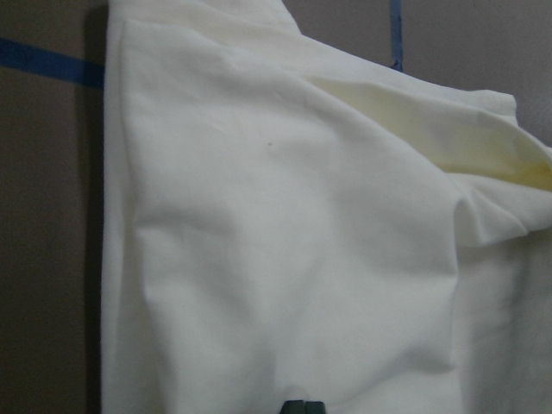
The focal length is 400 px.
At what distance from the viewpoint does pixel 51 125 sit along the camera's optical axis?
142 millimetres

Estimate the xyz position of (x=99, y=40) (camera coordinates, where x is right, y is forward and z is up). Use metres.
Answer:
(-0.068, 0.155, 0.065)

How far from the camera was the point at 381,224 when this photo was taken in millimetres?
197

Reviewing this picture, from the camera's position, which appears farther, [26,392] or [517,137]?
[517,137]

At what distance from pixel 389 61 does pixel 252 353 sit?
0.630 ft

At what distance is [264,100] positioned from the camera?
17.2cm

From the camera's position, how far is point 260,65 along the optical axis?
171 mm

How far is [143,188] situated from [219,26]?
85 millimetres

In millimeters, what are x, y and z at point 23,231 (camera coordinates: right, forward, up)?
(-85, 135, -7)

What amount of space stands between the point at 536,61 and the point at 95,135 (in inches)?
14.80

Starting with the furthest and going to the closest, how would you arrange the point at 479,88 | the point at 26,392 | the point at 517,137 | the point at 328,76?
the point at 479,88, the point at 517,137, the point at 328,76, the point at 26,392

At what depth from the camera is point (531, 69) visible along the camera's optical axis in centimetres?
34.8

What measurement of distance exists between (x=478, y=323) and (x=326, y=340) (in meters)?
0.137

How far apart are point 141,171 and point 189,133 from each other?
0.024 metres

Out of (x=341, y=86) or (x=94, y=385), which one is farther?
(x=341, y=86)

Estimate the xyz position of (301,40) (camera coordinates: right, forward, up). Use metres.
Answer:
(0.012, 0.200, 0.084)

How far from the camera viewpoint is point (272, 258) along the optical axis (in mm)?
158

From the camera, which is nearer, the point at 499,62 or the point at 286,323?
the point at 286,323

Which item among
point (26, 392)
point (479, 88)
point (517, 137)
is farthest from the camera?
point (479, 88)

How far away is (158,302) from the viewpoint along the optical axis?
0.138m

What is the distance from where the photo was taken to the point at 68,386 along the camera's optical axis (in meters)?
0.138

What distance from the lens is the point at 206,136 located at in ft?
0.514

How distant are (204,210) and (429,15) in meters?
0.227
